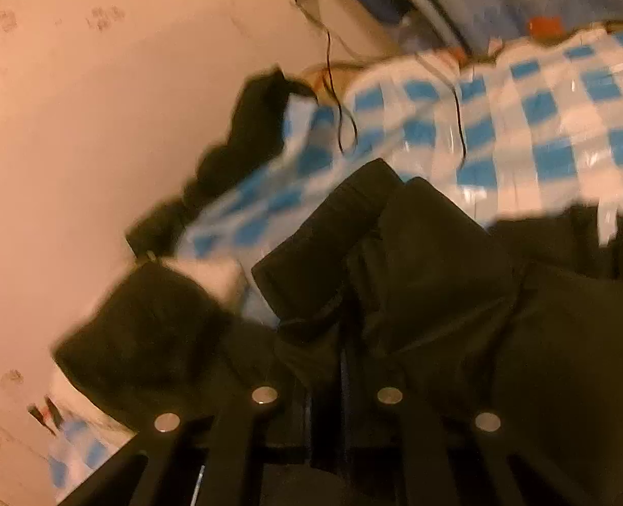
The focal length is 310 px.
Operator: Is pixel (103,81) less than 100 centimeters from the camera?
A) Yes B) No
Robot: A
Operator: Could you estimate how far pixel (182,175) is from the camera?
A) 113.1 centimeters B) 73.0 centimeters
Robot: B
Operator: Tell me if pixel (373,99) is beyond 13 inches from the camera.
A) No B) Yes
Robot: B
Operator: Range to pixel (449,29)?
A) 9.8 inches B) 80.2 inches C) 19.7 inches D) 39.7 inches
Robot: C
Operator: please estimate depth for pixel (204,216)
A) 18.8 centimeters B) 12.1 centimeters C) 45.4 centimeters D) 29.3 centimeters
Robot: C
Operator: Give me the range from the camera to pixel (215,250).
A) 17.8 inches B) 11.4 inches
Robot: A
